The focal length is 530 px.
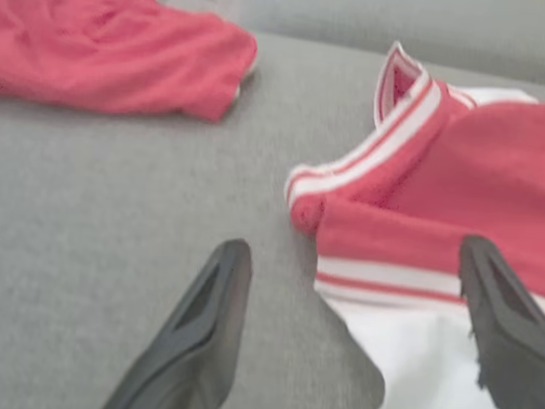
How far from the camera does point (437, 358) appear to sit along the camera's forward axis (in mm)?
197

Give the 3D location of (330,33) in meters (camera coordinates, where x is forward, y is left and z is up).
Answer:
(0.609, -0.067, 0.198)

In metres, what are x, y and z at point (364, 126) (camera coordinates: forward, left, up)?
(0.326, -0.058, 0.049)

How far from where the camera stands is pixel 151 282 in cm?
21.9

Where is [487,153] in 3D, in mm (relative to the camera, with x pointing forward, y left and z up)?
(253, -107, 26)

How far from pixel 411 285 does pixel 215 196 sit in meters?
0.103

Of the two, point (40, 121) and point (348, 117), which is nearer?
point (40, 121)

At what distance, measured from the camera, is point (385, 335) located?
19.7 cm

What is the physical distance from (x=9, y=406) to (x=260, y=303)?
9.0 centimetres

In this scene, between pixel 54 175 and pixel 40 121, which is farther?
pixel 40 121

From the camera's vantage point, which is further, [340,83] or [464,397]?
[340,83]

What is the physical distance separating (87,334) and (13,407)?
32 millimetres

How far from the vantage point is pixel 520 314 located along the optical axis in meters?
0.081

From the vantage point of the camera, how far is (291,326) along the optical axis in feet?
0.683

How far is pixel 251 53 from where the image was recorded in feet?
1.147

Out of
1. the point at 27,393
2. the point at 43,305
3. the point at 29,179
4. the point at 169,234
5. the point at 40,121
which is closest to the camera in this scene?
the point at 27,393

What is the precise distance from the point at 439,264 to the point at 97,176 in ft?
0.537

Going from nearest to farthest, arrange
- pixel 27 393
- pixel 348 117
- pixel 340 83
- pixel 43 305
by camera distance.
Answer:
pixel 27 393 → pixel 43 305 → pixel 348 117 → pixel 340 83

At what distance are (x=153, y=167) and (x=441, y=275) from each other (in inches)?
5.87

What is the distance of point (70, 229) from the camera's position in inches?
9.33

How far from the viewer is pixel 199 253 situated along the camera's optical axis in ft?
0.759

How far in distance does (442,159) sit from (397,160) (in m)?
0.026

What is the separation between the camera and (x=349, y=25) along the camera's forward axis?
0.611 m
